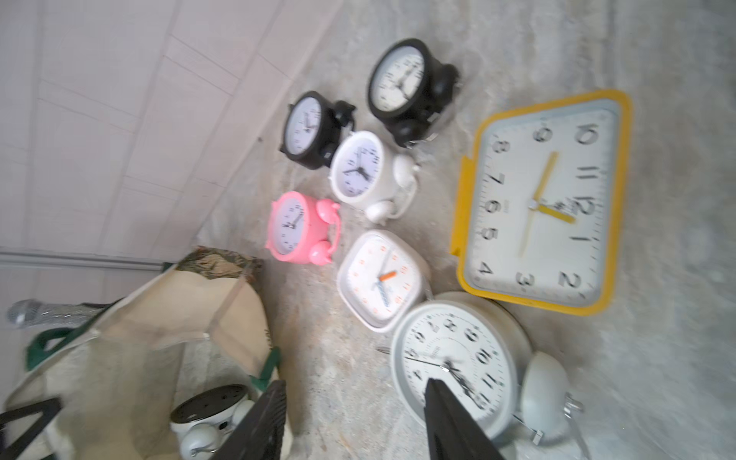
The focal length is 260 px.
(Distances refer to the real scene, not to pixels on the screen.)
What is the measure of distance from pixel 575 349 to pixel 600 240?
8.1cm

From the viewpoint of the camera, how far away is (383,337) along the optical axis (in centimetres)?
30.9

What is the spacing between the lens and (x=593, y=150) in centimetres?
19.2

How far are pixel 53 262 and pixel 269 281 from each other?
73.5 cm

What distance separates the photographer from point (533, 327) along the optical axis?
0.22m

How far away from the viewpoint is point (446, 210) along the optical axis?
276mm

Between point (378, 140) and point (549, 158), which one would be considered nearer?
point (549, 158)

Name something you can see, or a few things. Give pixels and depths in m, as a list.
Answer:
- white twin-bell alarm clock (211,413): 0.394 m
- big white clock (453,366): 0.218 m

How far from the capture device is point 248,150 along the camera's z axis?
0.57m

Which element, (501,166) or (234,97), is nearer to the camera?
(501,166)

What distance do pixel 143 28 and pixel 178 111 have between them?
0.14m

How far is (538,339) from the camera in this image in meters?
0.22

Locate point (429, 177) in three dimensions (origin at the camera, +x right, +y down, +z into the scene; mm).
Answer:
(81, -67, 293)

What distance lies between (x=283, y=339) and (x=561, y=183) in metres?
0.41

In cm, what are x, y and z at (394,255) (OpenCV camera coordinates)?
(3.9, 1.5, 28.1)

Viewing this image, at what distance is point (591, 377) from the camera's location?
7.53 inches

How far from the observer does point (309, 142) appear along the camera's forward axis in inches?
16.07

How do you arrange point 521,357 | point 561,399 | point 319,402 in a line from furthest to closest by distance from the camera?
point 319,402 → point 521,357 → point 561,399
